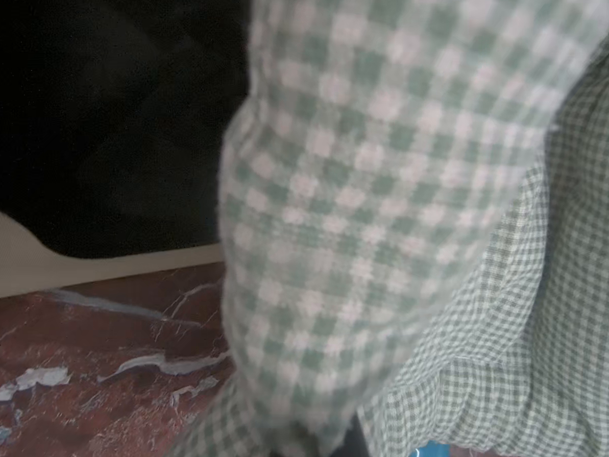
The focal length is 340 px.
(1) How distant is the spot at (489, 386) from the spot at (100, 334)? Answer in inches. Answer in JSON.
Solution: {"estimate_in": 10.5}
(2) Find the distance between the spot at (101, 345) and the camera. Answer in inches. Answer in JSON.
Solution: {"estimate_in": 10.7}
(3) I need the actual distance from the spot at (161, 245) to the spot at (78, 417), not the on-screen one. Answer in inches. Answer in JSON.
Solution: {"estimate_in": 5.0}
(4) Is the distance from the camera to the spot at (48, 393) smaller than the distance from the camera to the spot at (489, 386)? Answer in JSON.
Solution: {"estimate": false}
